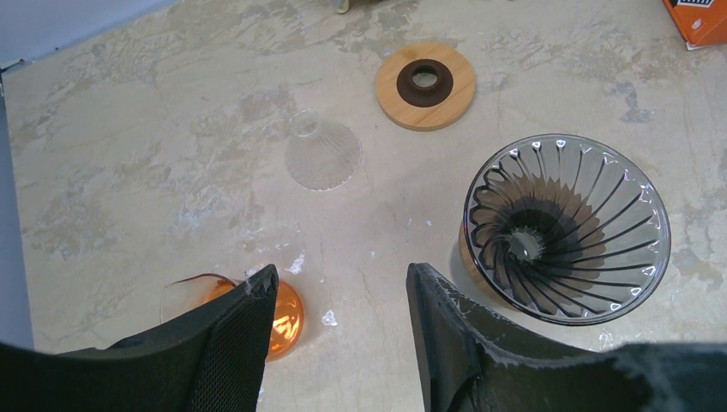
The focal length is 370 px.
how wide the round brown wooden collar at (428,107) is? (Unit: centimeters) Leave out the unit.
11.7

